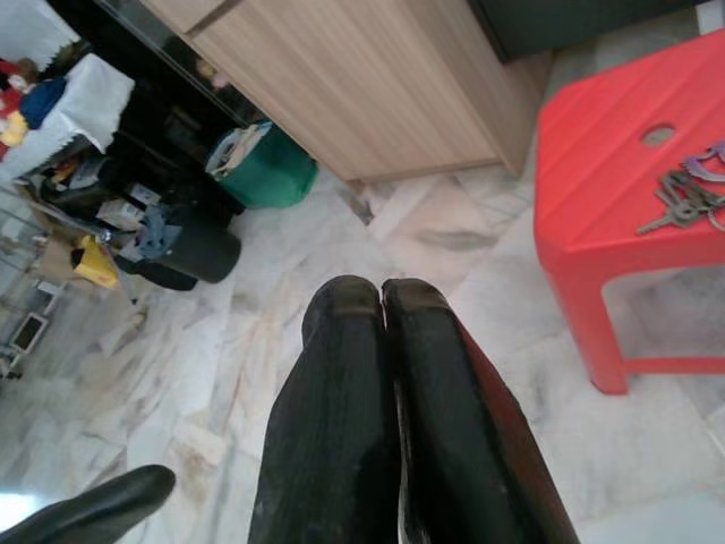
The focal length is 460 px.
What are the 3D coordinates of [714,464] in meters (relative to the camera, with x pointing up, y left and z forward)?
(-0.297, -0.525, 0.681)

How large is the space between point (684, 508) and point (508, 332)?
411 millimetres

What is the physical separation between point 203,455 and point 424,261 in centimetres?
94.2

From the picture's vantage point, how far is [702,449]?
2.289ft

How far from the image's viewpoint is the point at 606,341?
0.646 meters

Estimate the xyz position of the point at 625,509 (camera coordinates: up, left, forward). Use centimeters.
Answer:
(-38.6, -41.5, 71.9)

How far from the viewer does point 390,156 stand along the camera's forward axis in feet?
4.175

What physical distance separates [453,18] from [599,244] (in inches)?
25.85

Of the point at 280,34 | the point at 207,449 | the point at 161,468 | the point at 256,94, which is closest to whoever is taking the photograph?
the point at 161,468

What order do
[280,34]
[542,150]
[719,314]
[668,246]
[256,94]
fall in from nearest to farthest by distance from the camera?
[668,246], [542,150], [719,314], [280,34], [256,94]

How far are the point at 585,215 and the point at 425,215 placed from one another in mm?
811

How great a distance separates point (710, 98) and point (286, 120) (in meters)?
1.024

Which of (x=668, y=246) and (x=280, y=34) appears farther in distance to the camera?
(x=280, y=34)

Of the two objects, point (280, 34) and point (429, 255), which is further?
point (429, 255)

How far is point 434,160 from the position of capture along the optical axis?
1218mm

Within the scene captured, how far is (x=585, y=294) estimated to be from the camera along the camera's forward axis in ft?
1.796

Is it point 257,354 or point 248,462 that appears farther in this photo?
point 257,354

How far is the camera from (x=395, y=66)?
950mm

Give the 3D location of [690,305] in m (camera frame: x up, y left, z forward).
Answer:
(-0.069, -0.580, 0.805)

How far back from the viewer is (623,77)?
562 millimetres

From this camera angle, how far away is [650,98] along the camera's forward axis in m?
0.525

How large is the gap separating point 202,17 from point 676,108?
3.129 feet

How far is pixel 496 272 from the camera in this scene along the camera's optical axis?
1.073 m
